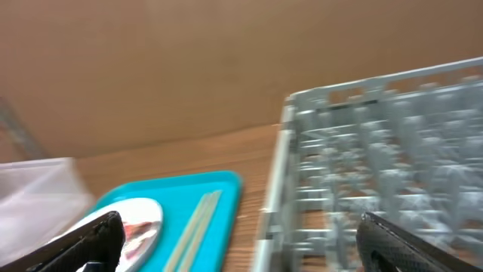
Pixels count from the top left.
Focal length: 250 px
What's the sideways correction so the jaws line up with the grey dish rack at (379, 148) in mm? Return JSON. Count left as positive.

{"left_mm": -200}

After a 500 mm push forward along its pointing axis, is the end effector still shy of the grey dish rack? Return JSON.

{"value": false}

